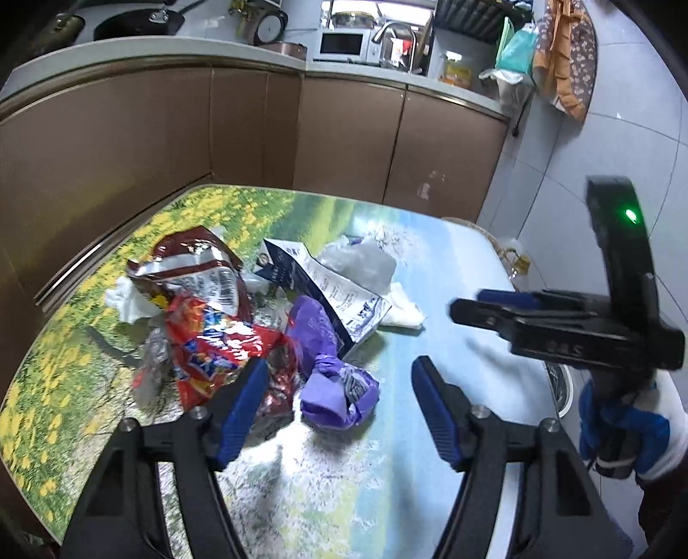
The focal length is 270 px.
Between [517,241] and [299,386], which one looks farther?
[517,241]

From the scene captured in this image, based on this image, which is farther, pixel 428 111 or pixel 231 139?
pixel 428 111

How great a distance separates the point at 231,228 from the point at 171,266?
181mm

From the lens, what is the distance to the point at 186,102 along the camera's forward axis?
1.343 feet

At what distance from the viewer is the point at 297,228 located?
0.36 meters

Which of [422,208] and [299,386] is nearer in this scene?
[299,386]

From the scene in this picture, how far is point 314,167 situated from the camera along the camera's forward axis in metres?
1.13

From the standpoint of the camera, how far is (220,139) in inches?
23.47

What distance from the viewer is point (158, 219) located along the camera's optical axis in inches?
13.81

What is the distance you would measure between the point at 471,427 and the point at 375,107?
115.0cm

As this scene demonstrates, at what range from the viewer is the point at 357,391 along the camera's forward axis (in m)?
0.15

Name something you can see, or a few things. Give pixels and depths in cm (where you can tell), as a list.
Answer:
- red snack bag [215, 348]: 13.7 cm
- blue-and-white carton [327, 284]: 21.7 cm
- dark red foil bag [194, 258]: 19.0 cm
- clear plastic bag [361, 262]
- landscape-print table [387, 486]: 13.7 cm
- crumpled purple wrapper [336, 396]: 13.2 cm

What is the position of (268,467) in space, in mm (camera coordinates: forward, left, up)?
(138, 47, -115)

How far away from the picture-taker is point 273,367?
16.8 cm

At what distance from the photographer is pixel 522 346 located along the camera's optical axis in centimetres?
11.1

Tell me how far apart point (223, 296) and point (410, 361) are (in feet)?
0.53

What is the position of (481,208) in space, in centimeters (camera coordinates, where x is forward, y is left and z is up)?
(104.0, -63.8, 36.7)

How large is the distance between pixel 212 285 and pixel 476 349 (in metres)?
0.25
